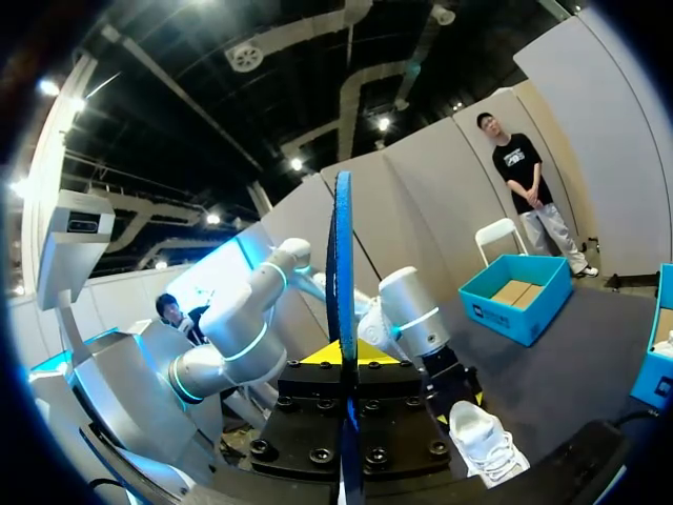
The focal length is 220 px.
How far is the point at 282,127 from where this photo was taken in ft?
13.89

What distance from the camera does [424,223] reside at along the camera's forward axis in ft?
6.51

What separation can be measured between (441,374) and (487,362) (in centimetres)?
29.8

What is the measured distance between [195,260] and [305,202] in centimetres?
498.3

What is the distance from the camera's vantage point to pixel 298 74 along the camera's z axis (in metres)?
2.97

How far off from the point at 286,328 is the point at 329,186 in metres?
1.37

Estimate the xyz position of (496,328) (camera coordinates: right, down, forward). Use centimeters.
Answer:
(50.9, 24.4, 62.4)

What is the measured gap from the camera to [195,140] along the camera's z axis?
123.23 inches

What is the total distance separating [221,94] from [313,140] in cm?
279.0

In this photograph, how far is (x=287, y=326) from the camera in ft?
6.60

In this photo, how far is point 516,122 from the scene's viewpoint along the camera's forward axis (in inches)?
53.77

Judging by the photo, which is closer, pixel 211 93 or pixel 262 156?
pixel 211 93

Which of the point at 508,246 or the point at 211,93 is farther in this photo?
the point at 211,93

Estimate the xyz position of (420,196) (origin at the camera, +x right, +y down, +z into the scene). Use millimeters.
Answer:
(644, -584, 1940)

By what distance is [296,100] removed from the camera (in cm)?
362.0

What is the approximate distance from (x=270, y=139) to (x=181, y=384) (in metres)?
5.32

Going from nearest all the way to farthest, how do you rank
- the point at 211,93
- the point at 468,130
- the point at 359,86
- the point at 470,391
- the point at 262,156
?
the point at 470,391 < the point at 468,130 < the point at 211,93 < the point at 359,86 < the point at 262,156

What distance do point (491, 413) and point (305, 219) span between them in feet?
5.93

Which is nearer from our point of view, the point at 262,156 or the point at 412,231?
the point at 412,231

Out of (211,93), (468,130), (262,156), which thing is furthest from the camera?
(262,156)

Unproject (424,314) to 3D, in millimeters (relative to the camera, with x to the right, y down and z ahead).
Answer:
(148, 111, 420)

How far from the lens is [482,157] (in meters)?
1.69

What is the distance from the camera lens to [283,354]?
1.343 ft
